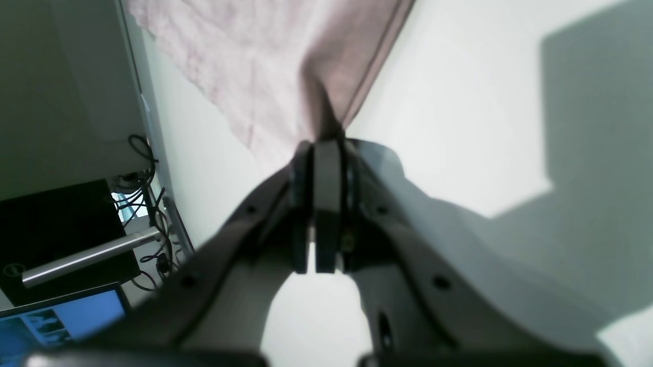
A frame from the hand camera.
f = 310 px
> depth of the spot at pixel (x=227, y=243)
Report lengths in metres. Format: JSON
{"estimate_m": 0.072}
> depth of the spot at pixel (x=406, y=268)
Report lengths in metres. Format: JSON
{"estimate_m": 0.066}
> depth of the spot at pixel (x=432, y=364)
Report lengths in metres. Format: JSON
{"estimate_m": 0.039}
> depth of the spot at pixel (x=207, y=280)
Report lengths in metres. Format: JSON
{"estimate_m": 0.062}
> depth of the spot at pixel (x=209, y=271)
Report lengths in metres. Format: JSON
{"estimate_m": 0.064}
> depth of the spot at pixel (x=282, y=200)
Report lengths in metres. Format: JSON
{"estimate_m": 0.089}
